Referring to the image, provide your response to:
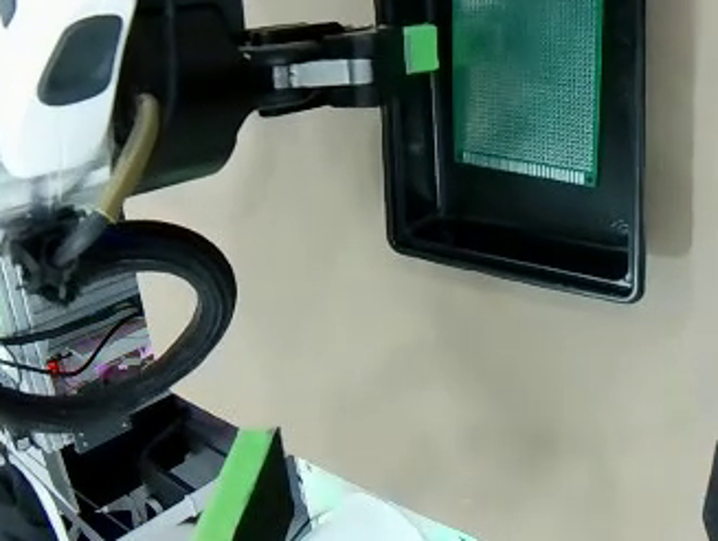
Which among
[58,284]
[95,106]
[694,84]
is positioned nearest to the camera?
[95,106]

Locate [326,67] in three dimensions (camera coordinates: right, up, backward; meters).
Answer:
(-0.013, 0.073, -0.280)

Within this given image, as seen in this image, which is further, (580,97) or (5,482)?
(5,482)

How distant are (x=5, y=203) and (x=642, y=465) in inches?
12.24

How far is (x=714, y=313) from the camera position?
0.316 metres

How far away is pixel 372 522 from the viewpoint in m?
0.742

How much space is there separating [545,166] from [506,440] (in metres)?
0.163

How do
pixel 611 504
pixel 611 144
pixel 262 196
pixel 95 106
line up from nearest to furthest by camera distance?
pixel 95 106 < pixel 611 144 < pixel 611 504 < pixel 262 196

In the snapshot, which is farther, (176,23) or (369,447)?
(369,447)

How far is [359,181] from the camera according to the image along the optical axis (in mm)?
446

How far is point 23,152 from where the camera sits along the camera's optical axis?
210 mm

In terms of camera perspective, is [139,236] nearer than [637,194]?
Yes

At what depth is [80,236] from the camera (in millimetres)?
230

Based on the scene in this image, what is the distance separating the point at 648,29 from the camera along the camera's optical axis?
0.971ft

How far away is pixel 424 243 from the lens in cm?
38.7

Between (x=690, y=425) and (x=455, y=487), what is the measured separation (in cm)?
17.5

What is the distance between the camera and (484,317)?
0.411 metres

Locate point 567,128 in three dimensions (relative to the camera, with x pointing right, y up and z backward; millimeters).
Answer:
(92, 63, -338)

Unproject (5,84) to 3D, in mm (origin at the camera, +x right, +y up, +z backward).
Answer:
(-101, 50, -204)

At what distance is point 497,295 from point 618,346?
0.071 meters

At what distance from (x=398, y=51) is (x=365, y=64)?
0.86 inches

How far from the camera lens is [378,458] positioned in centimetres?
52.1

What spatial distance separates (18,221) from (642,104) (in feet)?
0.740
